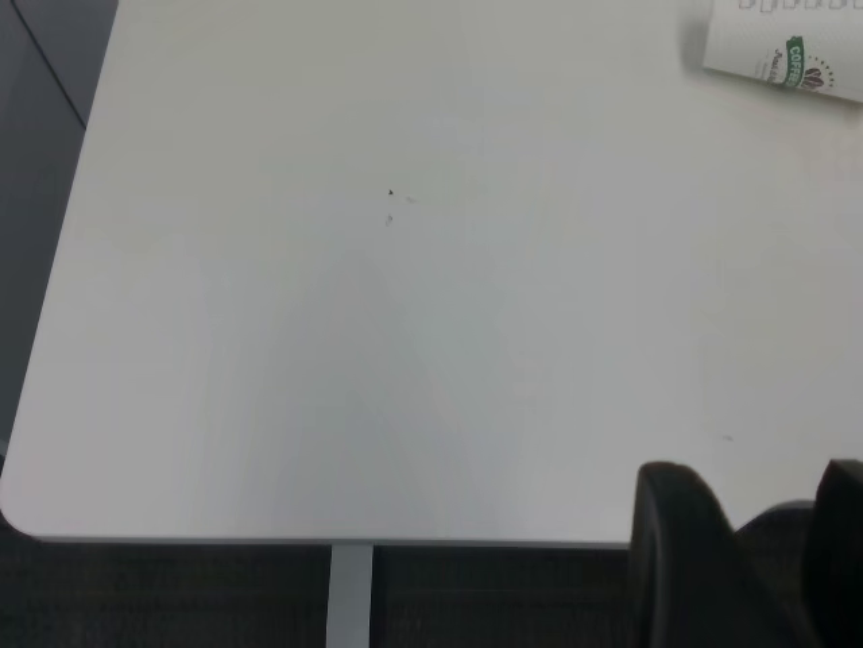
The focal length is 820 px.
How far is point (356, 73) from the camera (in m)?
0.61
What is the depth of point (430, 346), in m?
0.52
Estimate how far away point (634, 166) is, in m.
0.57
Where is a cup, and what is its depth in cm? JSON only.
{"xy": [794, 54], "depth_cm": 55.8}
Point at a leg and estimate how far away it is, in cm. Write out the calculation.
Position in the image: (351, 593)
Endpoints: (329, 595), (371, 597)
Size in pixels = sqrt((371 - 329)^2 + (597 - 595)^2) = 42 px
Physical size: about 6.9 cm
Distance = focal length * physical size / size in pixels = 820 * 6.9 / 42 = 134.7 cm
